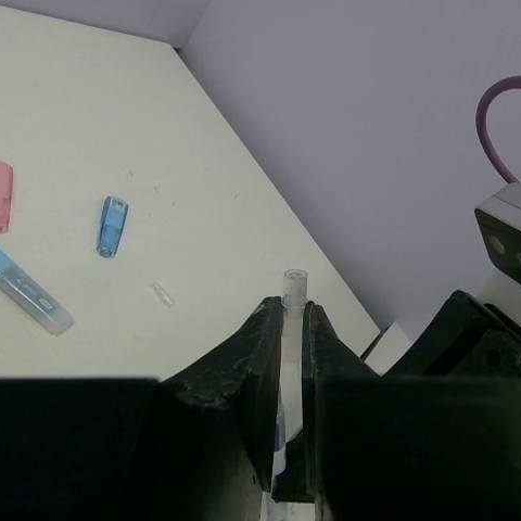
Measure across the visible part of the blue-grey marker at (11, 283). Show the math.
Actual span ≈ 2.3 cm
Endpoints: (4, 292), (23, 272)
Apparent span = sqrt((23 - 4)^2 + (292 - 272)^2) = 28 px
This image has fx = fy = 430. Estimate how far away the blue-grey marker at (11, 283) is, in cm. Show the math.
Distance = focal length * actual span / apparent span = 430 * 2.3 / 28 = 35.3 cm
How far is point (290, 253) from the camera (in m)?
0.718
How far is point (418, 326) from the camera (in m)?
0.785
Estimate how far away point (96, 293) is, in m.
0.440
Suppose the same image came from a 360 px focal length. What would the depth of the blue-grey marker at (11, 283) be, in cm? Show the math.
Distance = focal length * actual span / apparent span = 360 * 2.3 / 28 = 29.6 cm
